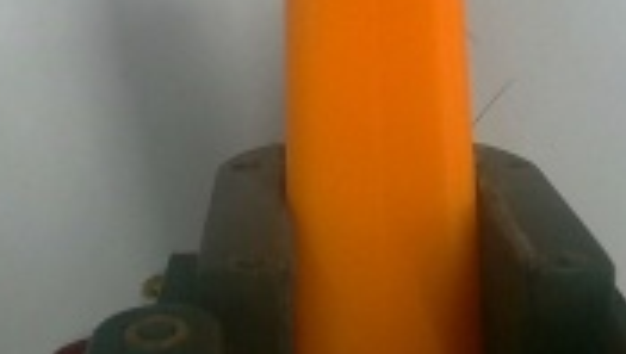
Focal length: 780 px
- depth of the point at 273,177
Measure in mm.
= 98
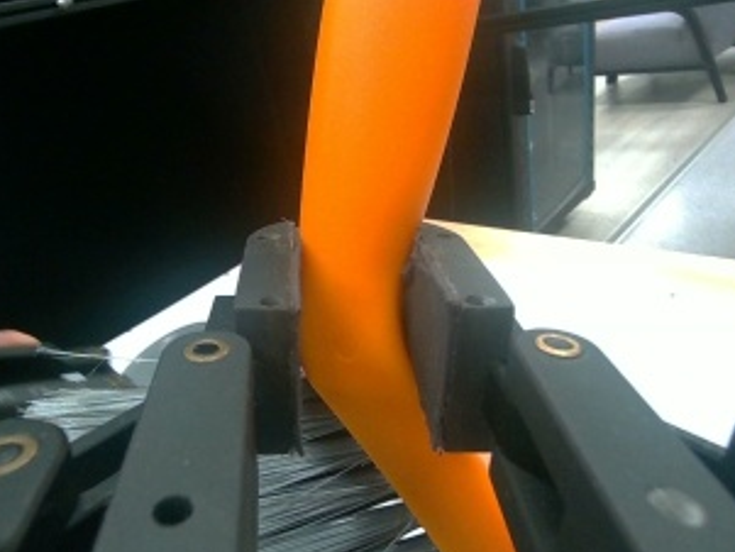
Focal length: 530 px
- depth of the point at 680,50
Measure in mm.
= 2964
